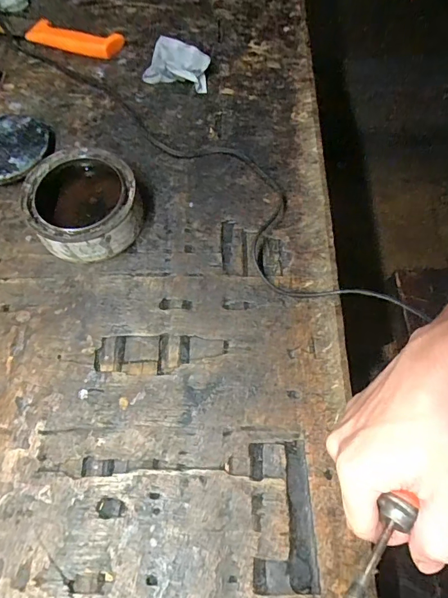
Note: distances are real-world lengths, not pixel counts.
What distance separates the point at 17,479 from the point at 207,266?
0.24 meters

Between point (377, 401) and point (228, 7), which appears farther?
point (228, 7)

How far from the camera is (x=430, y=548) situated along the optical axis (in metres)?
0.22

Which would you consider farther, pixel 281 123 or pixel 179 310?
pixel 281 123

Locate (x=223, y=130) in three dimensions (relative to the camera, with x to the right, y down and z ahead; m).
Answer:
(0.000, -0.190, 0.468)

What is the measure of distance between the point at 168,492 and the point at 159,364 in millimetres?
103

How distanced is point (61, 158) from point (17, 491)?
0.30 meters

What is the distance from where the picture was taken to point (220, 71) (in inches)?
19.66

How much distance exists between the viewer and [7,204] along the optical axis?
1.404 ft

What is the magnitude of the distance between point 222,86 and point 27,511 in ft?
1.54

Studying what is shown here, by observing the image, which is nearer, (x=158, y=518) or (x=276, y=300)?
(x=158, y=518)

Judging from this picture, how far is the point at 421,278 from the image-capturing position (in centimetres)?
58.3

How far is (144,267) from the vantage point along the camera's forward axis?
0.40m

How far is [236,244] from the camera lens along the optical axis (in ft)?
1.35

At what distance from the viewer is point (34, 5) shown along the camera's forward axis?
0.56m

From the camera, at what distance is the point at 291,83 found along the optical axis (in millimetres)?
491

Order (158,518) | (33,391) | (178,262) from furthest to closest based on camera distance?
(178,262)
(33,391)
(158,518)

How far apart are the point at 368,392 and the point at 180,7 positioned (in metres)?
0.54

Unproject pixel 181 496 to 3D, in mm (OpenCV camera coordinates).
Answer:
(-33, 153, 322)

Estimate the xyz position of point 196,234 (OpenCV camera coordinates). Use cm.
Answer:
(-2.8, -6.4, 41.4)

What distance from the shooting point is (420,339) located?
0.26m

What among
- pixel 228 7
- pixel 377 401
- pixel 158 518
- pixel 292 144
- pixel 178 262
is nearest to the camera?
pixel 377 401

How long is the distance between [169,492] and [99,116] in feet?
1.33
